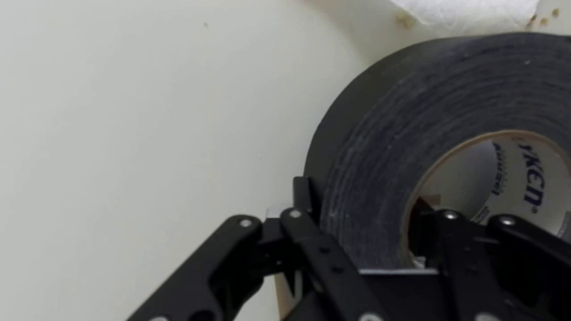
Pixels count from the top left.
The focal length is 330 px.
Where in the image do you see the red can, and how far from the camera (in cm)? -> I don't see the red can anywhere in the frame.
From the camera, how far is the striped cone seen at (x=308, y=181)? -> This image doesn't seem to have a striped cone in it.
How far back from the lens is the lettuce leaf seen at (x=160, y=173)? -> This image doesn't seem to have a lettuce leaf in it.
